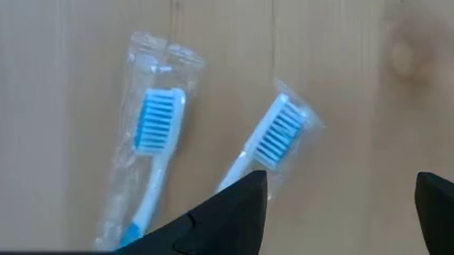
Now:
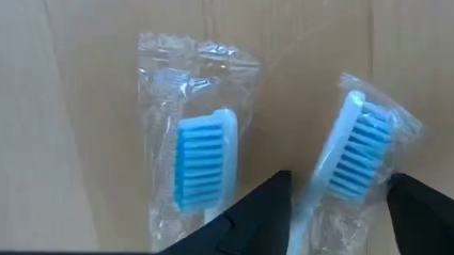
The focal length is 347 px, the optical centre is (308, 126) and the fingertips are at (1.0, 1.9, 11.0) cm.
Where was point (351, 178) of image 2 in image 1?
[271, 149]
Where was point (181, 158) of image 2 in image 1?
[143, 114]
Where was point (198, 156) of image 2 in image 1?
[155, 115]
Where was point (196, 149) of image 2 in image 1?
[154, 111]
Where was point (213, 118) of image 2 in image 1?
[169, 93]
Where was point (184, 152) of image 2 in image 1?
[146, 110]
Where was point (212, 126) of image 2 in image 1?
[167, 97]
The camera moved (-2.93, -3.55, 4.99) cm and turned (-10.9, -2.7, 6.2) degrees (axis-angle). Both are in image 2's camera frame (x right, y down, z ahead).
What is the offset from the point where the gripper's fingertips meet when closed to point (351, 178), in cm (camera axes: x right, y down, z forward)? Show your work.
Match in image 1: (271, 149)
Lens distortion: small
With the camera's turn undone = (271, 149) rotated by (10.9, 2.7, -6.2) degrees = (286, 86)
Shift in y = 86 − 178 = -92 px
Pixels from centre = 86 − 126 = -40 px
Depth = (focal length × move down − pixels from centre × move ahead) / shift = (347 × (-3.55) − (-40) × 4.99) / (-92) = (-1231.85 − (-199.6)) / (-92) = -1032.25 / (-92) = 11.2 cm
Right of the camera = (x − centre x) × depth / focal length = (351 − 308) × 11.2 / 347 = 1.4 cm
Down from the camera = (y − centre y) × depth / focal length = (178 − 126) × 11.2 / 347 = 1.7 cm
Offset = (right, down, depth) − fingertips = (1.4, 1.7, 11.2) − (1.0, 1.9, 11.0) = (0.4, -0.2, 0.2) cm
Between the fingers? yes
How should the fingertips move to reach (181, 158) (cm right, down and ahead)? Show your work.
Match in image 1: (143, 114)
Lens distortion: small
With the camera's turn undone = (143, 114) rotated by (10.9, 2.7, -6.2) degrees = (156, 65)
Shift in y = 65 − 158 = -93 px
Pixels from centre = 65 − 126 = -61 px
Depth = (focal length × move down − pixels from centre × move ahead) / shift = (347 × (-3.55) − (-61) × 4.99) / (-93) = (-1231.85 − (-304.39)) / (-93) = -927.46 / (-93) = 10.0 cm
Right of the camera = (x − centre x) × depth / focal length = (181 − 308) × 10.0 / 347 = -3.7 cm
Down from the camera = (y − centre y) × depth / focal length = (158 − 126) × 10.0 / 347 = 0.9 cm
Offset = (right, down, depth) − fingertips = (-3.7, 0.9, 10.0) − (1.0, 1.9, 11.0) = (-4.7, -1.0, -1.0) cm
Between the fingers? maybe
